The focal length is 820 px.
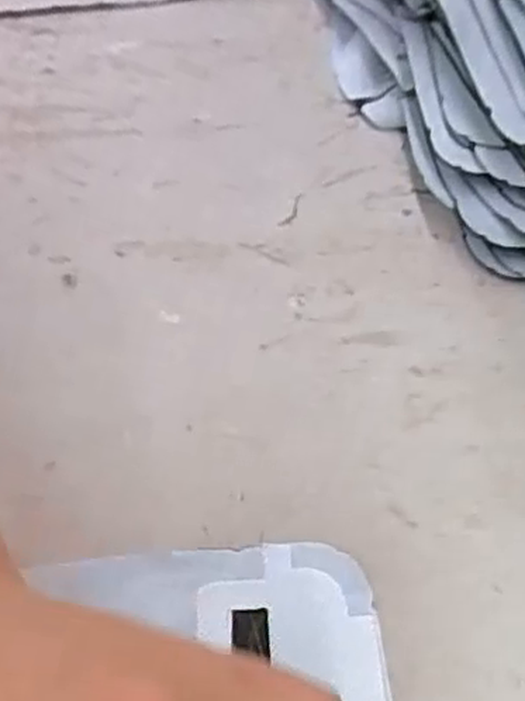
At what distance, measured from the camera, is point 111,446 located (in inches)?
10.90

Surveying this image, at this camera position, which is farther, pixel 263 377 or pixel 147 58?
pixel 147 58

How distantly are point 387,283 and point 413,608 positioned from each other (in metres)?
0.12

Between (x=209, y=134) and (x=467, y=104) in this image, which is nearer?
(x=467, y=104)

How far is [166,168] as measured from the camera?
349 millimetres

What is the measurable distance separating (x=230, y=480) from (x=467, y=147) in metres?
0.15

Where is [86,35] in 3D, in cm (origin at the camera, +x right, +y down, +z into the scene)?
(-7.4, -13.4, 39.7)

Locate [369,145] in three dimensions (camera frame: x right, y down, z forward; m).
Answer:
(0.045, -0.083, 0.351)

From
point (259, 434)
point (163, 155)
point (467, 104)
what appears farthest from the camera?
point (163, 155)

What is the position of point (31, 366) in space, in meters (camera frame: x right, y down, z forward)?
(-0.078, 0.007, 0.298)

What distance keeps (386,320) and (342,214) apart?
5.4 centimetres

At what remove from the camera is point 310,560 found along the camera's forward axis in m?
0.25

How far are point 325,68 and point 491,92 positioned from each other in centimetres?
10.1

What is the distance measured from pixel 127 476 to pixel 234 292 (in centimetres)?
8.2

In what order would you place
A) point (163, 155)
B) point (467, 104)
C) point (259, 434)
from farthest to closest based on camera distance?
1. point (163, 155)
2. point (467, 104)
3. point (259, 434)

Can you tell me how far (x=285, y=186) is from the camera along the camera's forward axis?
0.34 m

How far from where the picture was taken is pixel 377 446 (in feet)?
0.89

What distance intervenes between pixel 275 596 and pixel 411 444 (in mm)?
69

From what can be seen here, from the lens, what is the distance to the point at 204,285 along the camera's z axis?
0.32 metres

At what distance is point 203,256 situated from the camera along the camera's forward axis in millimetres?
324

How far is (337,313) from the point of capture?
0.996 feet

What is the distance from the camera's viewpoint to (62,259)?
1.059ft

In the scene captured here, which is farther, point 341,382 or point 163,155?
point 163,155
